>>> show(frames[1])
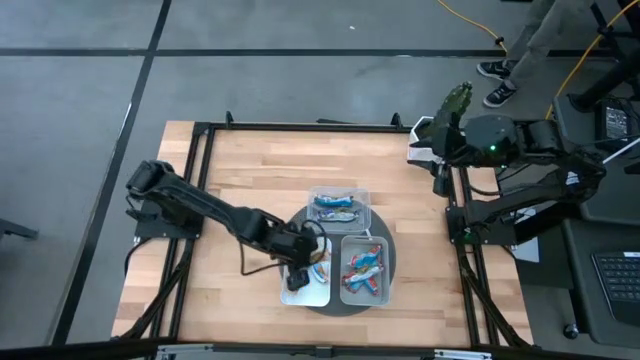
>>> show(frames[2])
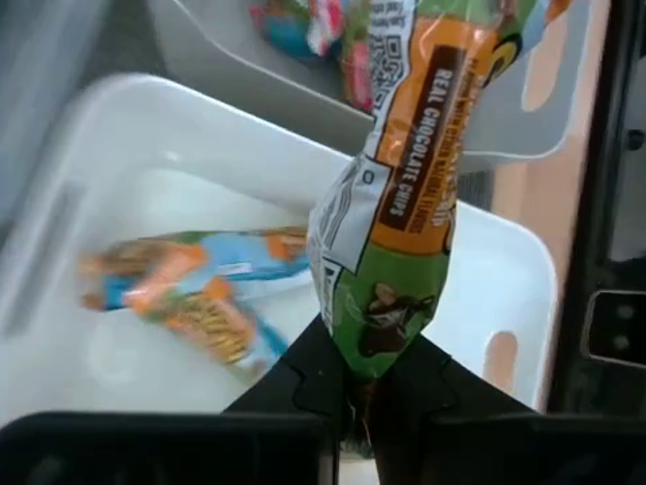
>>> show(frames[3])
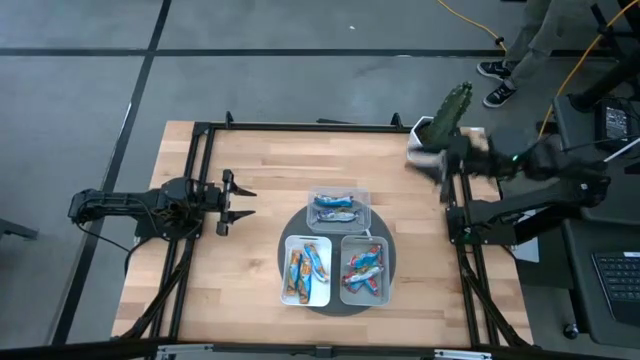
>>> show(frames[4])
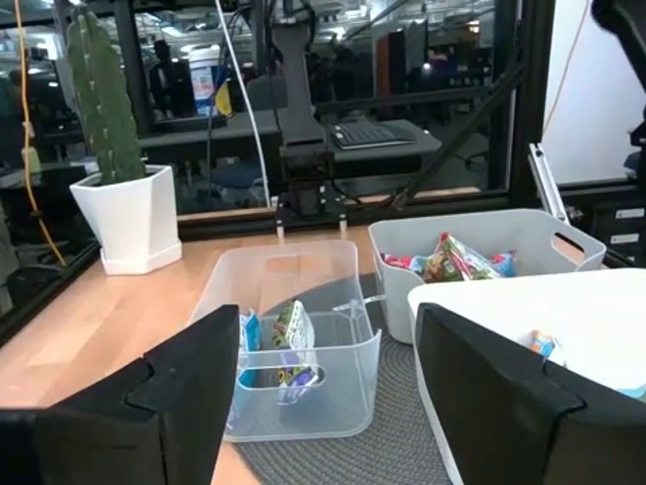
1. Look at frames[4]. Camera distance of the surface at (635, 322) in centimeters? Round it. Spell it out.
Thirty-four centimetres
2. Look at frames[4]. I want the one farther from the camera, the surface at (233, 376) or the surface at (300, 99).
The surface at (300, 99)
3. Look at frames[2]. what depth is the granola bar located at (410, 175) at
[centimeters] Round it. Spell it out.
Seven centimetres
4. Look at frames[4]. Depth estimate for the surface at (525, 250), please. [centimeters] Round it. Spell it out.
Fifty-one centimetres
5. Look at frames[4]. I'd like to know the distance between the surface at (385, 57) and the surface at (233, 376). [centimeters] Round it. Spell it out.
Three hundred one centimetres
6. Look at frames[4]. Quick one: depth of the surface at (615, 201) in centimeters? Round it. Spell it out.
Seventy-two centimetres
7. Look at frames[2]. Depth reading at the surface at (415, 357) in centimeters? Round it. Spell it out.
Eight centimetres
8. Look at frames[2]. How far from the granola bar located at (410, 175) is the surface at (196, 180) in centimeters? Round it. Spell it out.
Seventeen centimetres
